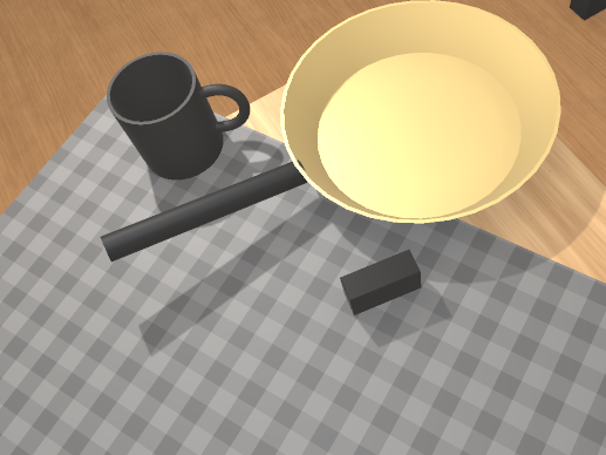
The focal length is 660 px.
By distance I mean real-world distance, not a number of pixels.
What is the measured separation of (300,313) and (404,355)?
9.2 centimetres

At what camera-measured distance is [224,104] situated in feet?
5.057

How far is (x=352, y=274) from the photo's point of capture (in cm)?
51.3

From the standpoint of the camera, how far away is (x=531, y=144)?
1.825ft

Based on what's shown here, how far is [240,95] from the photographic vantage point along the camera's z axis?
581 mm

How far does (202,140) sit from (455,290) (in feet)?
0.849

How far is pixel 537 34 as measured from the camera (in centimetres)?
148.8

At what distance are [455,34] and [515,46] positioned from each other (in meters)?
0.062

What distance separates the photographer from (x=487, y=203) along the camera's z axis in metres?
0.510

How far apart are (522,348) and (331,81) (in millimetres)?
306

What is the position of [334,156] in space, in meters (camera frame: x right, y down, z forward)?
(0.029, -0.065, 0.604)

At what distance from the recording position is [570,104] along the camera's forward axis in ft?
4.542

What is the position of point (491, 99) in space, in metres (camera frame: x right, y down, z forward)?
(0.175, -0.119, 0.605)

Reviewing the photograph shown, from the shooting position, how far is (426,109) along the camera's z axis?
0.612 meters
